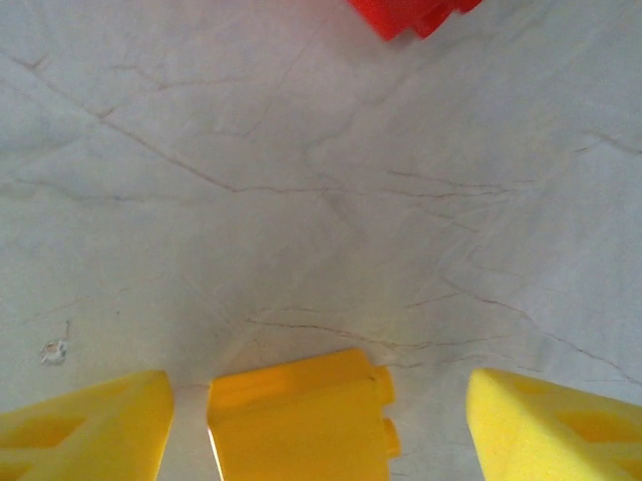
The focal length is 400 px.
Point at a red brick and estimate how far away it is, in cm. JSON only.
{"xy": [411, 15], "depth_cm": 7.4}
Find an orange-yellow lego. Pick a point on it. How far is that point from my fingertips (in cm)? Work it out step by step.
Where the fingertips would meet: at (318, 390), depth: about 9.3 cm
Orange-yellow lego: at (299, 415), depth: about 8.6 cm
Forward = object depth - fingertip depth = 8.6 - 9.3 = -0.7 cm
Right of the fingertips: about -0.4 cm
Down from the fingertips: about 0.3 cm
Total distance = sqrt(forward^2 + right^2 + down^2) = sqrt((-0.7)^2 + (-0.4)^2 + 0.3^2) = 0.9 cm
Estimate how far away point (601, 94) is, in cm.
9.8
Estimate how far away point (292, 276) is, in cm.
9.5
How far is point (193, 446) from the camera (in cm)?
10.1
